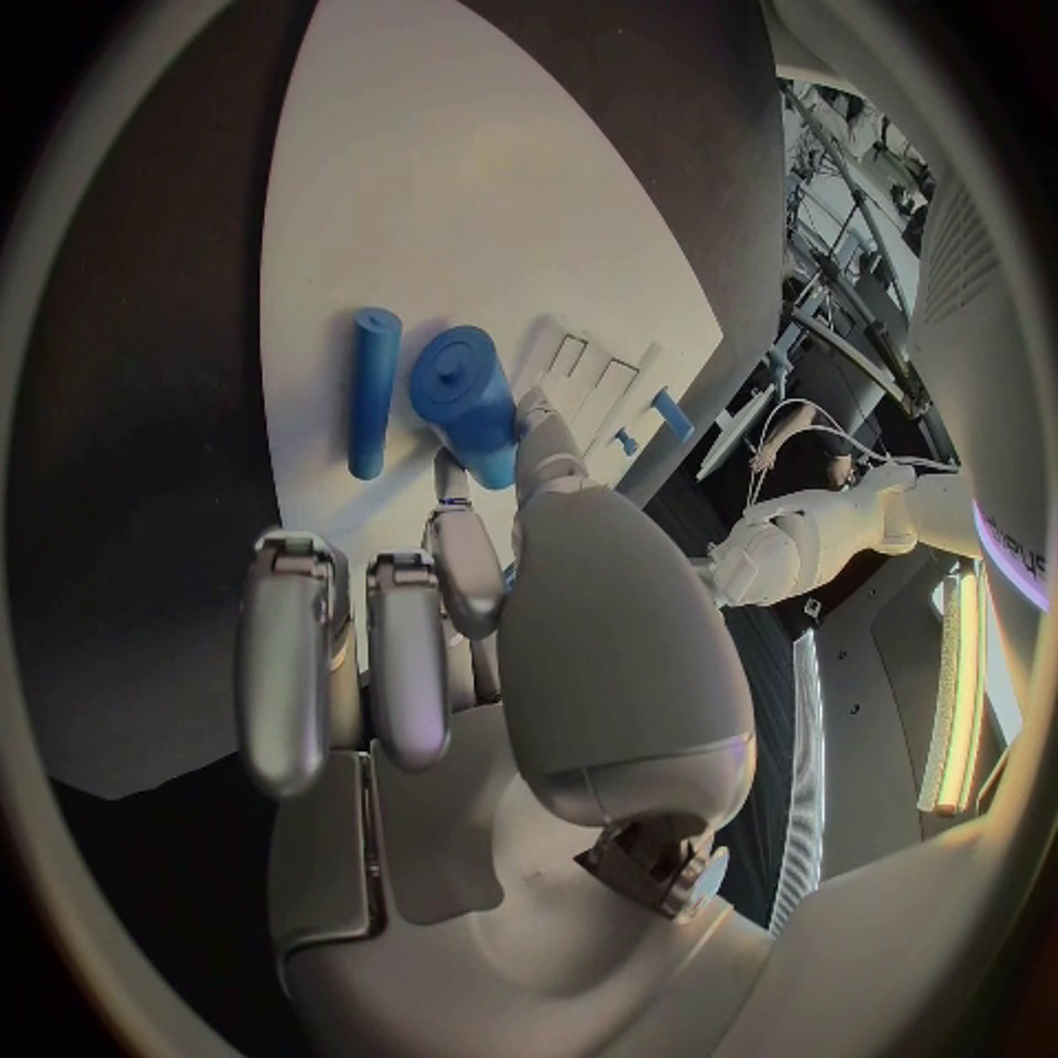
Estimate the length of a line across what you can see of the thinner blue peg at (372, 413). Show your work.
True size ≈ 5.4 cm
Opposite edges: (370, 479), (377, 310)
Size in the image = sqrt((377 - 370)^2 + (479 - 310)^2) = 169 px
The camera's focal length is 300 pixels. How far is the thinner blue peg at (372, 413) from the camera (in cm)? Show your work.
Depth = focal length * true size / size in the image = 300 * 5.4 / 169 = 9.6 cm
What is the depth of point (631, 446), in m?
0.249
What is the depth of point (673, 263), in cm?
14.3
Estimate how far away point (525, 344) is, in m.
0.131
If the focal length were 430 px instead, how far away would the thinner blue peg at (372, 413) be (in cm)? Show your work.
Depth = focal length * true size / size in the image = 430 * 5.4 / 169 = 13.7 cm
